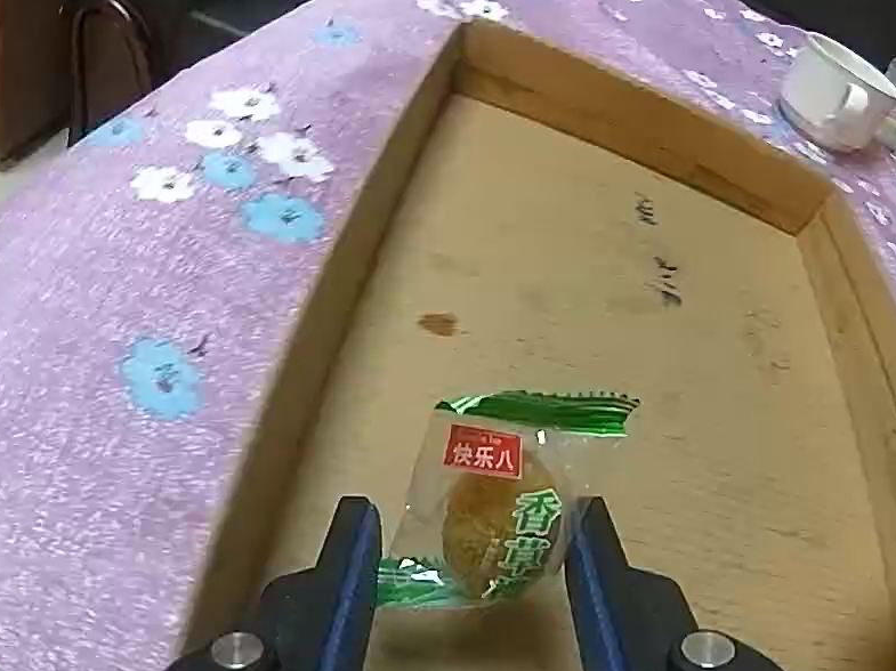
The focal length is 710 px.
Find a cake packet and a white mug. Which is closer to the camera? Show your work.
Cake packet: at (501, 466), depth ≈ 11.1 cm
White mug: at (837, 95), depth ≈ 41.2 cm
Compare the depths: 11.1 < 41.2
Closer: cake packet
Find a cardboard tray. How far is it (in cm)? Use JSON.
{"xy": [551, 224], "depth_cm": 26.0}
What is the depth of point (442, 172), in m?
0.26
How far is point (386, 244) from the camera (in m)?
0.22
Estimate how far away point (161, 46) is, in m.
1.08
